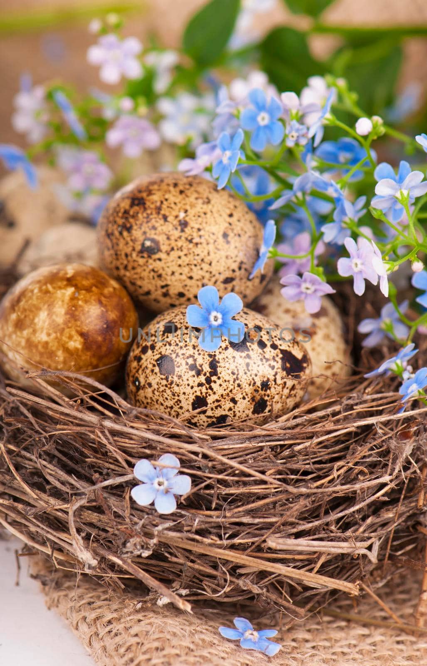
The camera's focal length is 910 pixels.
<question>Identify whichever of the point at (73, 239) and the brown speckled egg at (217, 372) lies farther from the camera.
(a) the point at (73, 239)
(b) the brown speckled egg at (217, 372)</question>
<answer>(a) the point at (73, 239)</answer>
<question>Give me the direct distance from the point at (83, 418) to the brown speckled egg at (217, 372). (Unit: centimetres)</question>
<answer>2.4 centimetres</answer>
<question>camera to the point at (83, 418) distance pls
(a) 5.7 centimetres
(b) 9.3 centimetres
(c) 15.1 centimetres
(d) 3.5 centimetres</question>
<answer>(c) 15.1 centimetres</answer>
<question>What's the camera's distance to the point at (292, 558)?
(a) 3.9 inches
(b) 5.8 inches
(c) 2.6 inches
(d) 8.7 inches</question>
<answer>(b) 5.8 inches</answer>
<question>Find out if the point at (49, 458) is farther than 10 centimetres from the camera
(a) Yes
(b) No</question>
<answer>(a) Yes</answer>
